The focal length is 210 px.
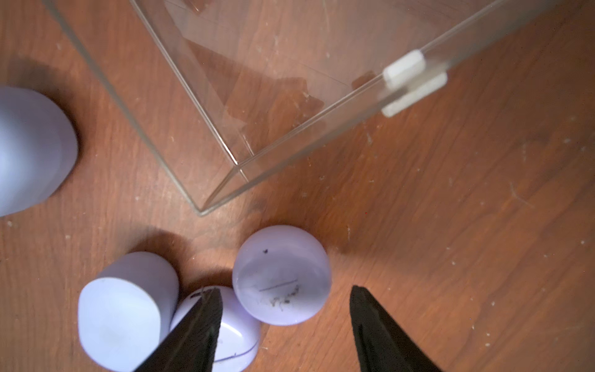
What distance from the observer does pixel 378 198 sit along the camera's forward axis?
10.6cm

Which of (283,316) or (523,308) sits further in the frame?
(523,308)

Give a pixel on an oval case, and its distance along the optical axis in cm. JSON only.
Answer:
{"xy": [125, 308], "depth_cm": 9.9}

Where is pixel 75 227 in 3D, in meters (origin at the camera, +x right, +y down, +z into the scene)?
(-0.115, 0.023, 0.113)

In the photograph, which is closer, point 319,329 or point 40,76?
point 40,76

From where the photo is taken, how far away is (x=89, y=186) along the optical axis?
10.6 centimetres

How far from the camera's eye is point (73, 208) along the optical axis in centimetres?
11.0

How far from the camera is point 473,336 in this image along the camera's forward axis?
0.13 metres

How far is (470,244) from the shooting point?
11.3 centimetres

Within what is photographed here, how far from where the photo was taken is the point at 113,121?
97 millimetres

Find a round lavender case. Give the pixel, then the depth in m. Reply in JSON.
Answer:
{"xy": [282, 273], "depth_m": 0.094}

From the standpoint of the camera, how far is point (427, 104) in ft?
0.31

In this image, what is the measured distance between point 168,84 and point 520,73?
15.3cm

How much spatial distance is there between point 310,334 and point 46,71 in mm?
186

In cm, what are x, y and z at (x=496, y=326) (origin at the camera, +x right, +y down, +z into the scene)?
(12.8, 8.2, 12.8)

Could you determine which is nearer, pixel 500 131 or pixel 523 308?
pixel 500 131

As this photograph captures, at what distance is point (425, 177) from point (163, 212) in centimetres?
13.5

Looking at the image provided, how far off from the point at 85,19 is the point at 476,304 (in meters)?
0.24

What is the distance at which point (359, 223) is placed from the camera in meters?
0.11
